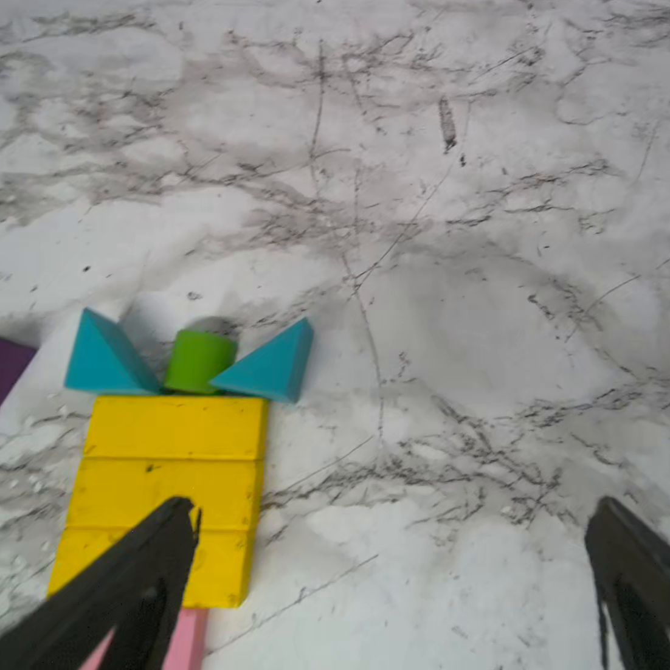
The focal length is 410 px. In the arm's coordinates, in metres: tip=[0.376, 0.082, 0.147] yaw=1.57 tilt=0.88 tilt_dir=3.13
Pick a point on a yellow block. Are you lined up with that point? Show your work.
Yellow block: at (169, 484)
Where the gripper would land if it went straight down: (393, 506)
Offset right in the image ≈ -0.113 m
Offset up in the image ≈ 0.009 m
Image right, in the arm's axes = (cos(yaw), sin(yaw)) = (cos(1.57), sin(1.57)) = (0.001, 1.000)
Image up, in the arm's axes = (-sin(yaw), cos(yaw)) = (-1.000, 0.001)
Move = offset right × image right + offset up × image up = -0.113 × (0.001, 1.000) + 0.009 × (-1.000, 0.001) = (-0.009, -0.113) m
Goal = tip + move = (0.376, 0.082) + (-0.009, -0.113) = (0.367, -0.031) m
Distance to move = √((-0.009)² + (-0.113)²) = 0.113 m
Lined up (within 0.02 m)? 0.113 ≥ 0.02, so no
